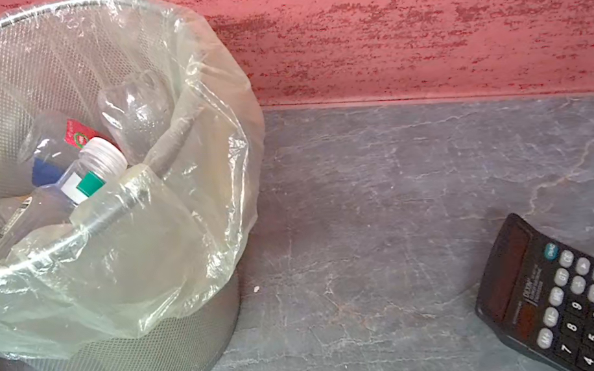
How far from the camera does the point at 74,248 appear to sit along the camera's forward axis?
199mm

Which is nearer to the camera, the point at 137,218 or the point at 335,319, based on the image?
the point at 137,218

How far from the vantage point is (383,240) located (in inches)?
20.44

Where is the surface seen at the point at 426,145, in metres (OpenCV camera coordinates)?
(0.163, -0.049, 0.603)

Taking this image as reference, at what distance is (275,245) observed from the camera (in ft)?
1.717

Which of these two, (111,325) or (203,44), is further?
(203,44)

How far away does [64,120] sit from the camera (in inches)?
15.59

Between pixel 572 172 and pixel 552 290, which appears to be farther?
pixel 572 172

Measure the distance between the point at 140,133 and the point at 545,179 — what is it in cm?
46.3

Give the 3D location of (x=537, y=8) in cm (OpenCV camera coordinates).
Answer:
(28.4, -20.0, 57.7)

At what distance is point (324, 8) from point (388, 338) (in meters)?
0.379

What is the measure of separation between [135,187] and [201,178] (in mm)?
39

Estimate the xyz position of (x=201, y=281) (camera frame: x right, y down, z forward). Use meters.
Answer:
(-0.057, 0.052, 0.249)

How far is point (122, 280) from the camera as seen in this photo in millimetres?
218

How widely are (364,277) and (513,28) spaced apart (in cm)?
35.5

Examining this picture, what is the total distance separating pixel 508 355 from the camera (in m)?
0.440

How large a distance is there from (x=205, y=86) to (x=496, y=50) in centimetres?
49.1

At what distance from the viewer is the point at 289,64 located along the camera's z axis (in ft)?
2.092

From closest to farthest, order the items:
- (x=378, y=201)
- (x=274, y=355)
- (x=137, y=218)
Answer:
(x=137, y=218)
(x=274, y=355)
(x=378, y=201)

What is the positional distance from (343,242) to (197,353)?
0.680ft

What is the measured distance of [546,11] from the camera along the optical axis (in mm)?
579

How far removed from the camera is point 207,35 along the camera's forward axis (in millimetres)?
296

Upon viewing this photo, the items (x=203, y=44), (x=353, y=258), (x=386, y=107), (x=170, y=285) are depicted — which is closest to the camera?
(x=170, y=285)
